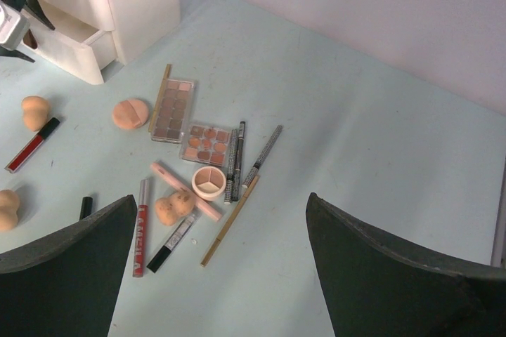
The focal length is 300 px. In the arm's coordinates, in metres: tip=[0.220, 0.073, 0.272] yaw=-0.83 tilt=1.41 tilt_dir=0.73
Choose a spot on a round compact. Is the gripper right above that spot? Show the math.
Round compact: pixel (209, 179)
Where the gripper would land: (206, 286)
Gap right in the picture ≈ 0.001 m
Gap up in the picture ≈ 0.144 m
Picture right, in the arm's axes = (cos(yaw), sin(yaw)) = (cos(-0.83), sin(-0.83)) = (0.675, -0.738)
Picture up, in the arm's axes = (-sin(yaw), cos(yaw)) = (0.738, 0.675)
Move = gap right * picture right + gap up * picture up = 0.001 * (0.675, -0.738) + 0.144 * (0.738, 0.675) = (0.107, 0.096) m
Goal = tip + move = (0.220, 0.073) + (0.107, 0.096) = (0.327, 0.169) m
Length of the move = sqrt(0.107^2 + 0.096^2) = 0.144 m
Lined up (within 0.02 m)? 0.144 >= 0.02, so no
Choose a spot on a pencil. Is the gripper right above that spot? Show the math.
Pencil: pixel (252, 185)
Where the gripper would land: (206, 286)
Gap right in the picture ≈ 0.065 m
Gap up in the picture ≈ 0.140 m
Picture right, in the arm's axes = (cos(yaw), sin(yaw)) = (cos(-0.83), sin(-0.83)) = (0.675, -0.738)
Picture up, in the arm's axes = (-sin(yaw), cos(yaw)) = (0.738, 0.675)
Move = gap right * picture right + gap up * picture up = 0.065 * (0.675, -0.738) + 0.140 * (0.738, 0.675) = (0.147, 0.047) m
Goal = tip + move = (0.220, 0.073) + (0.147, 0.047) = (0.367, 0.120) m
Length of the move = sqrt(0.147^2 + 0.047^2) = 0.154 m
Lined up (within 0.02 m)? 0.154 >= 0.02, so no
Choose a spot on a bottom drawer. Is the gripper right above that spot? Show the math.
Bottom drawer: pixel (76, 45)
Where the gripper would land: (206, 286)
Gap right in the picture ≈ -0.210 m
Gap up in the picture ≈ 0.339 m
Picture right, in the arm's axes = (cos(yaw), sin(yaw)) = (cos(-0.83), sin(-0.83)) = (0.675, -0.738)
Picture up, in the arm's axes = (-sin(yaw), cos(yaw)) = (0.738, 0.675)
Move = gap right * picture right + gap up * picture up = -0.210 * (0.675, -0.738) + 0.339 * (0.738, 0.675) = (0.108, 0.384) m
Goal = tip + move = (0.220, 0.073) + (0.108, 0.384) = (0.328, 0.457) m
Length of the move = sqrt(0.108^2 + 0.384^2) = 0.399 m
Lined up (within 0.02 m)? 0.399 >= 0.02, so no
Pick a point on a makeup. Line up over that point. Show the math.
Makeup: pixel (37, 140)
Where the gripper would land: (206, 286)
Gap right in the picture ≈ -0.260 m
Gap up in the picture ≈ 0.204 m
Picture right, in the arm's axes = (cos(yaw), sin(yaw)) = (cos(-0.83), sin(-0.83)) = (0.675, -0.738)
Picture up, in the arm's axes = (-sin(yaw), cos(yaw)) = (0.738, 0.675)
Move = gap right * picture right + gap up * picture up = -0.260 * (0.675, -0.738) + 0.204 * (0.738, 0.675) = (-0.025, 0.330) m
Goal = tip + move = (0.220, 0.073) + (-0.025, 0.330) = (0.195, 0.403) m
Length of the move = sqrt((-0.025)^2 + 0.330^2) = 0.331 m
Lined up already (within 0.02 m)? 0.331 >= 0.02, so no
